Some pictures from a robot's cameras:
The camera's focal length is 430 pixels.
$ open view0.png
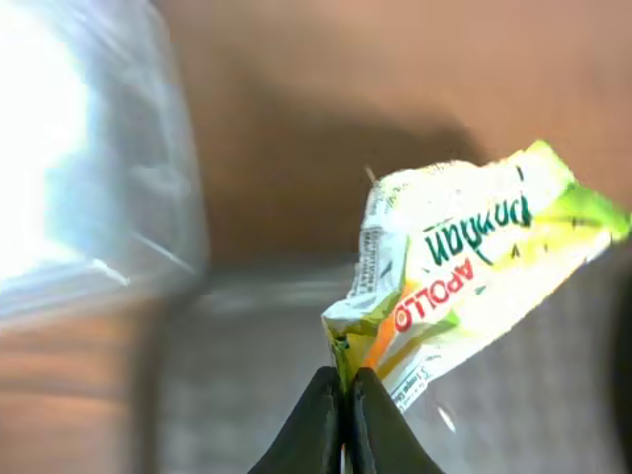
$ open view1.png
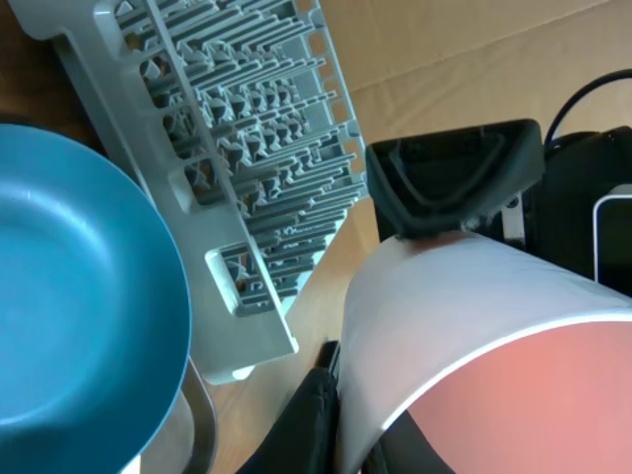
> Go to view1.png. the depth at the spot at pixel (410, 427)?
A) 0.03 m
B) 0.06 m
B) 0.06 m
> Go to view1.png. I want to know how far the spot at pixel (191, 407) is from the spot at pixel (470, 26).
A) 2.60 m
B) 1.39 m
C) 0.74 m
C) 0.74 m
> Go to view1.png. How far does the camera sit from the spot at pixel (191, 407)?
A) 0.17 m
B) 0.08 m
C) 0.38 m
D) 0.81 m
C) 0.38 m
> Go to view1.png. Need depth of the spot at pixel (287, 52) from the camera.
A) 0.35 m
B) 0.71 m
B) 0.71 m
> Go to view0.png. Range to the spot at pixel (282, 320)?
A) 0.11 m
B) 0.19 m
B) 0.19 m
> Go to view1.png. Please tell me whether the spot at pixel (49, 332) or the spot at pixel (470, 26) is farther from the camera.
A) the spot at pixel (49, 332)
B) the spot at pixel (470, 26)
B) the spot at pixel (470, 26)
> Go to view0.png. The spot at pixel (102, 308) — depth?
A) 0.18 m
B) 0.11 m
A) 0.18 m
